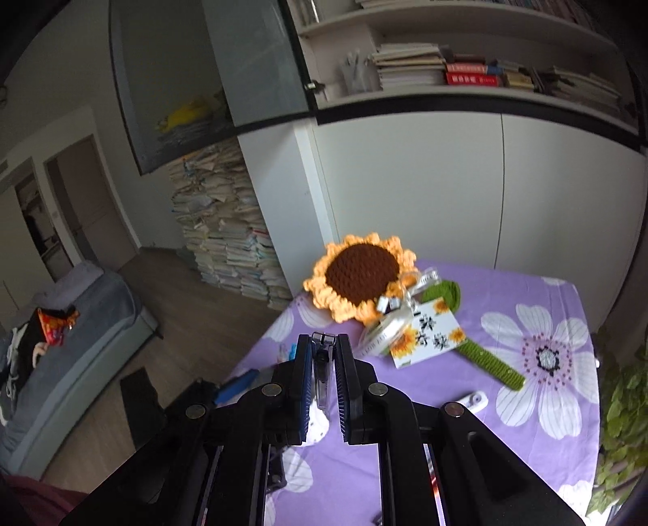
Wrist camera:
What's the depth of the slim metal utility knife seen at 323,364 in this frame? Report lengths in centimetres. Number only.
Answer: 11.9
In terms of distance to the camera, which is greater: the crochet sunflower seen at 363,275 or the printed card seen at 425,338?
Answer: crochet sunflower
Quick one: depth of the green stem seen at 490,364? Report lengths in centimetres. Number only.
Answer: 26.5
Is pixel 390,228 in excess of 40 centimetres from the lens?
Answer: Yes
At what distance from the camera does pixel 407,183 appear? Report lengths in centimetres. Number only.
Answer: 61.7
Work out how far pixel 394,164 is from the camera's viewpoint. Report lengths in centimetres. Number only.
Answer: 60.1
